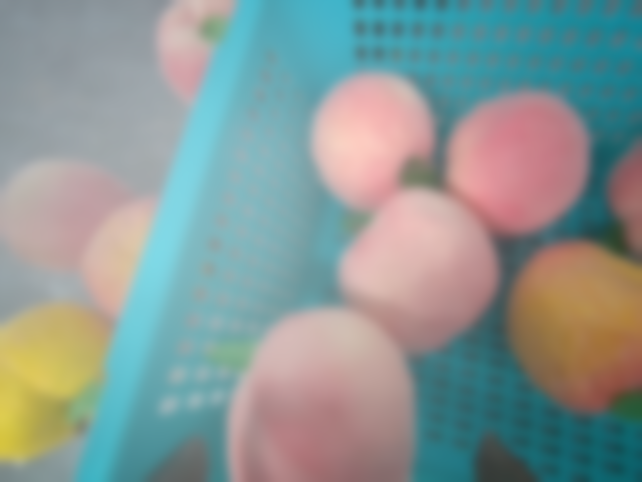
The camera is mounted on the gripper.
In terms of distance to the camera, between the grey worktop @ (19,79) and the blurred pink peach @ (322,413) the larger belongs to the grey worktop.
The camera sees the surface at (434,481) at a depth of 16.6 cm.
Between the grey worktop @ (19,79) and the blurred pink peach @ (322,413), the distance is 43.9 cm.
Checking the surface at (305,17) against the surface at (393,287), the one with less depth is the surface at (393,287).
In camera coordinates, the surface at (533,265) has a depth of 15.2 cm.
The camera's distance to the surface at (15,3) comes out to 37.7 cm.
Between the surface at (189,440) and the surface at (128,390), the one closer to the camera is the surface at (189,440).
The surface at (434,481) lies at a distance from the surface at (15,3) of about 58.5 cm.
